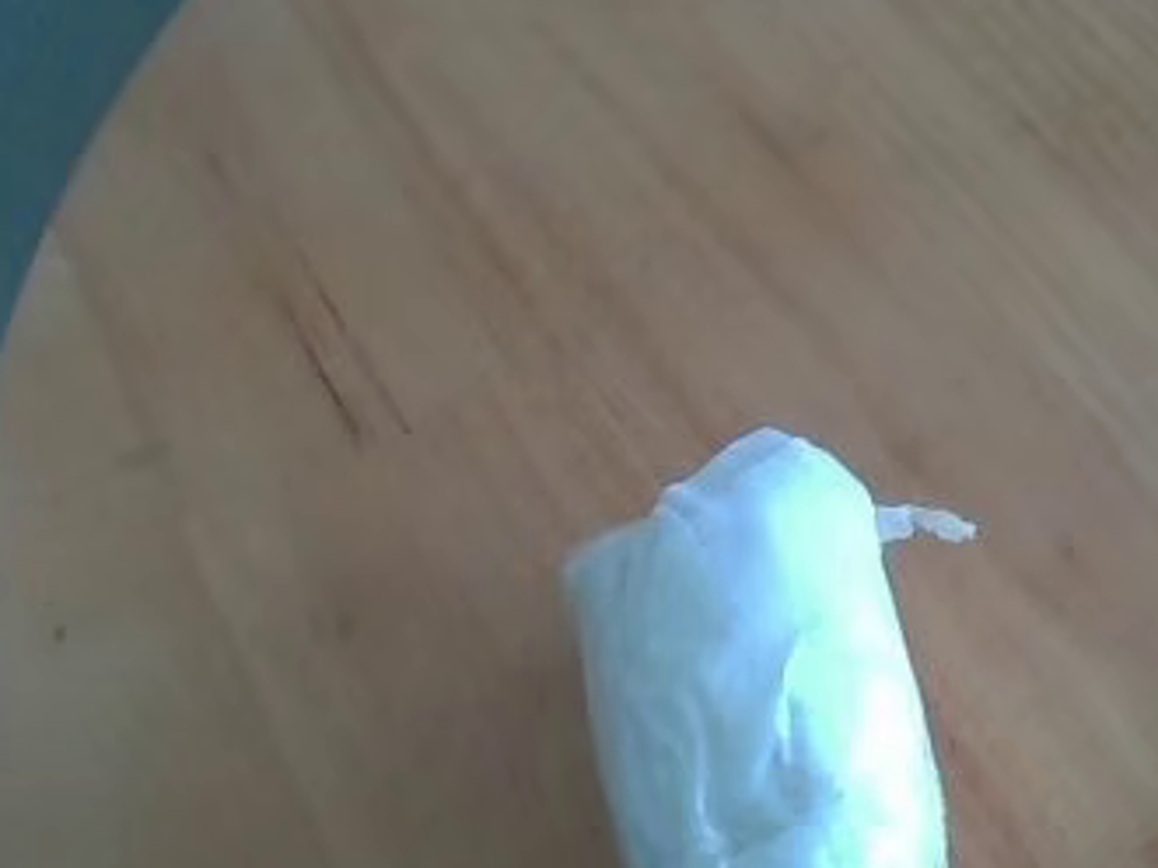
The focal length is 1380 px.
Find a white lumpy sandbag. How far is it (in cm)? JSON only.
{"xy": [757, 712], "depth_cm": 17.1}
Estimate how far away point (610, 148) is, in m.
0.285
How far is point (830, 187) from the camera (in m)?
0.278
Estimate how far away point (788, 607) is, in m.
0.176
